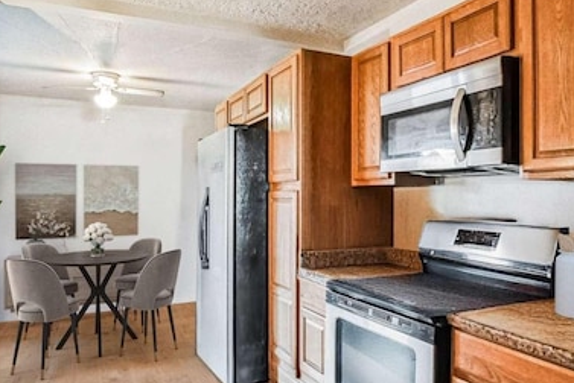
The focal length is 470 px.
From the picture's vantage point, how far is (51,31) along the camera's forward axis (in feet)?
10.7

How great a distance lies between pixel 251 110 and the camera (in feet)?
11.6

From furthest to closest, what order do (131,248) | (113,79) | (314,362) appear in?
(131,248)
(113,79)
(314,362)

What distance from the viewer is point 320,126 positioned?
109 inches

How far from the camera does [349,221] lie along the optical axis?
2.88 metres

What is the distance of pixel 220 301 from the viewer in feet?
11.0

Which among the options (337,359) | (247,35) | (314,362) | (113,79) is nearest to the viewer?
(337,359)

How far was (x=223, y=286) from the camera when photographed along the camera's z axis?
3290mm

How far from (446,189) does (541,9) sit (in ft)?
3.66

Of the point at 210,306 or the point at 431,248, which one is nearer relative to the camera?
the point at 431,248

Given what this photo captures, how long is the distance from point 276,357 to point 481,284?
1.57 m

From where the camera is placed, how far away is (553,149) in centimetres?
161

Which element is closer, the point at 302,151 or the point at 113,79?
the point at 302,151

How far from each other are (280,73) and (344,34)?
0.68m

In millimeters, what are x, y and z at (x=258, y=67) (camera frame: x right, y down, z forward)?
(-238, -1074, 4057)

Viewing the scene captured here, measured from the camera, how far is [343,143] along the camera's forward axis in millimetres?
2833

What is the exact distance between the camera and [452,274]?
89.1 inches

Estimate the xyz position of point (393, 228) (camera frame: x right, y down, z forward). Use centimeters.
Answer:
(69, 24, 297)

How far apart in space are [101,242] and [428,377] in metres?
3.65

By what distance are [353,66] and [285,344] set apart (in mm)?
1777

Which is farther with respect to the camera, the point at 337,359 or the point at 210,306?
the point at 210,306

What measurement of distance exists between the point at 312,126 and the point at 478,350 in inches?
64.3

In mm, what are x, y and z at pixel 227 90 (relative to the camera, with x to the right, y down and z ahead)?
(-593, -1040, 4844)
